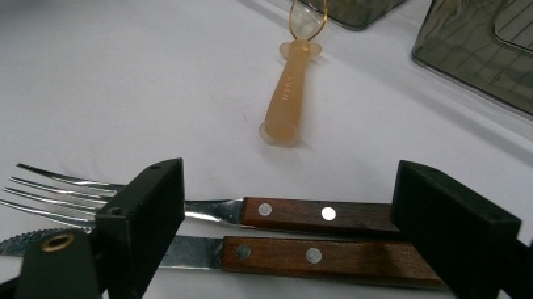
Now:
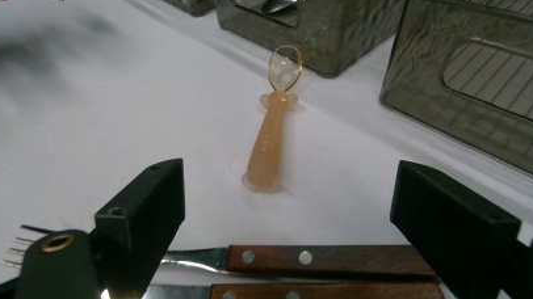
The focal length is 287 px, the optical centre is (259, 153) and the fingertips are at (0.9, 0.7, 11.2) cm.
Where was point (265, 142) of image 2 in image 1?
[286, 91]
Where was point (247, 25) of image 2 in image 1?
out of view
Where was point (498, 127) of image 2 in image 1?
out of view
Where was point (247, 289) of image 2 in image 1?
[263, 242]
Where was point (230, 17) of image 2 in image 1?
out of view
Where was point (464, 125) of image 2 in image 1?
[506, 84]
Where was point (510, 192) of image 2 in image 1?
out of view
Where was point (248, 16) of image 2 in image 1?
out of view
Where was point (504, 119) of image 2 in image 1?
out of view
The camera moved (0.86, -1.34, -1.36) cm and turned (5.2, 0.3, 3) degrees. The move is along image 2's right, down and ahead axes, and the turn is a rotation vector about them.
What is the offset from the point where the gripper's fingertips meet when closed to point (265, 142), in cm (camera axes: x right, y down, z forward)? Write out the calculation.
In image 1: (286, 91)
Lens distortion: small
Without the rotation = (286, 91) rotated by (-5.2, -0.3, -3) degrees = (282, 117)
Parallax in y = 117 - 142 = -25 px
Pixels from centre = 117 - 153 = -36 px
Depth = (focal length * move down - pixels from centre * move ahead) / parallax = (287 * (-1.34) - (-36) * (-1.36)) / (-25) = (-384.58 - 48.96) / (-25) = -433.54 / (-25) = 17.3 cm
Right of the camera = (x - centre x) * depth / focal length = (265 - 259) * 17.3 / 287 = 0.4 cm
Down from the camera = (y - centre y) * depth / focal length = (142 - 153) * 17.3 / 287 = -0.7 cm
Offset = (right, down, depth) - fingertips = (0.4, -0.7, 17.3) - (0.9, 0.7, 11.2) = (-0.5, -1.4, 6.1) cm
Between the fingers? no
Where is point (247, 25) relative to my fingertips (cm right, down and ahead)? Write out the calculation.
In image 1: out of view, so can't triangulate
Estimated depth ~ 26.2 cm
Right of the camera = (x - centre x) * depth / focal length = (247 - 259) * 26.2 / 287 = -1.1 cm
Down from the camera = (y - centre y) * depth / focal length = (25 - 153) * 26.2 / 287 = -11.7 cm
Offset = (right, down, depth) - fingertips = (-1.1, -11.7, 26.2) - (0.9, 0.7, 11.2) = (-2.0, -12.4, 15.0) cm
Between the fingers? no
